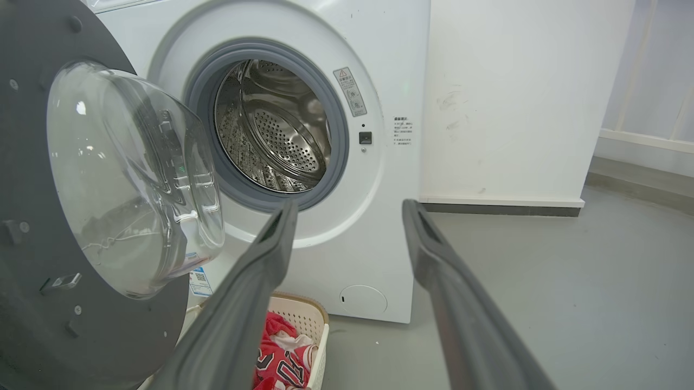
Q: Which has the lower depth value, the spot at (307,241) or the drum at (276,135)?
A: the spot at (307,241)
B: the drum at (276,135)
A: A
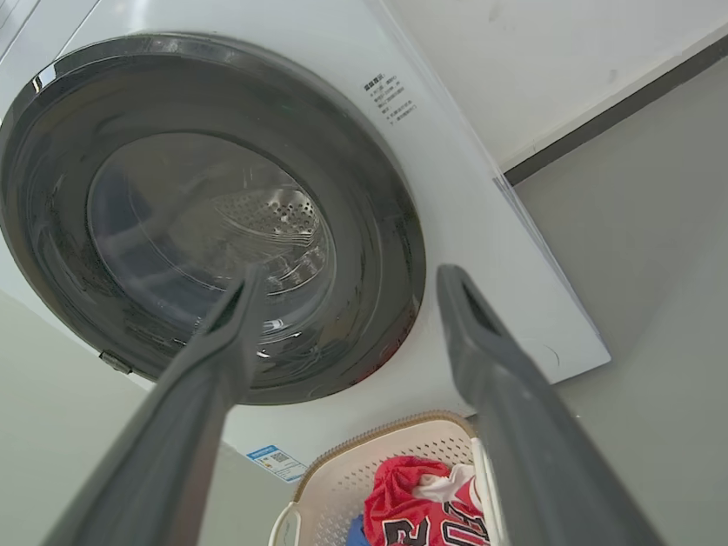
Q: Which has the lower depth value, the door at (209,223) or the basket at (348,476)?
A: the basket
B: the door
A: B
